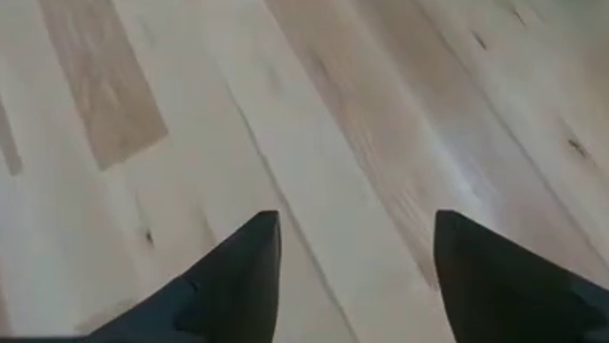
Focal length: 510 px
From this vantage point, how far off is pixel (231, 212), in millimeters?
278mm

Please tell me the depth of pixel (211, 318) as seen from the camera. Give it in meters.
0.064m

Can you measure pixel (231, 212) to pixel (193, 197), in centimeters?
2.4cm

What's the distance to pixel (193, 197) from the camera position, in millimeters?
283mm

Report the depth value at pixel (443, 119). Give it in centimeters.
27.2cm

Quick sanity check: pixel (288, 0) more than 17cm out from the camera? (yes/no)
yes

